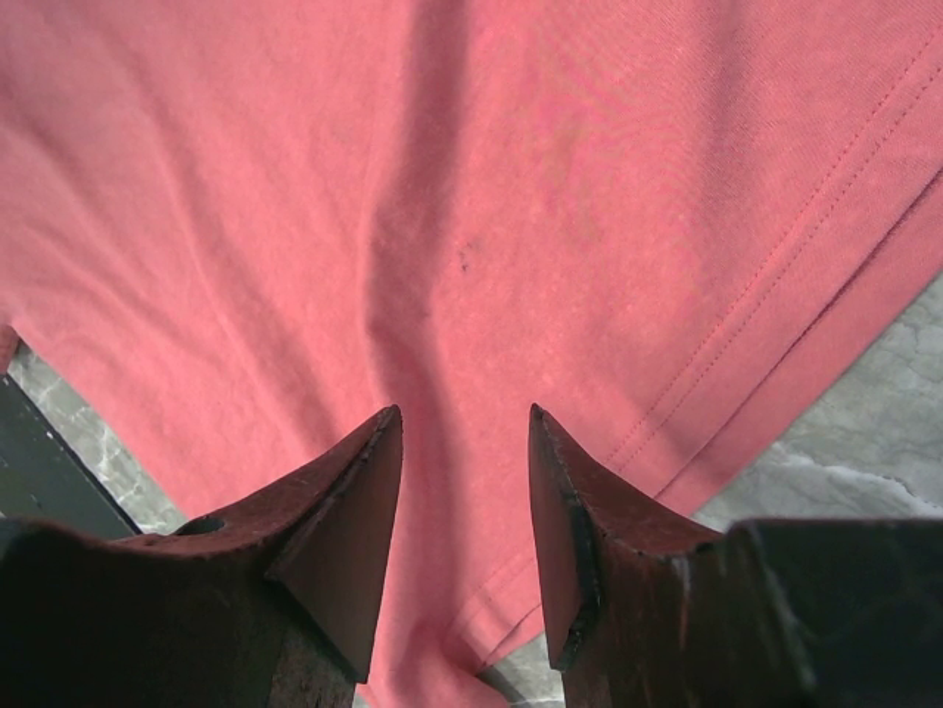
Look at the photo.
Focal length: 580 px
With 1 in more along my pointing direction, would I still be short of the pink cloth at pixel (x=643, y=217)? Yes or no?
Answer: Yes.
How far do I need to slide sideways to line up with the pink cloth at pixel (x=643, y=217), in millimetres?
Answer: Right by 54 mm.
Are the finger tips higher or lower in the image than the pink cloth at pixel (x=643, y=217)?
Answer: Lower.
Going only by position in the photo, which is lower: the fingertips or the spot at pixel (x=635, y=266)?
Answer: The fingertips.
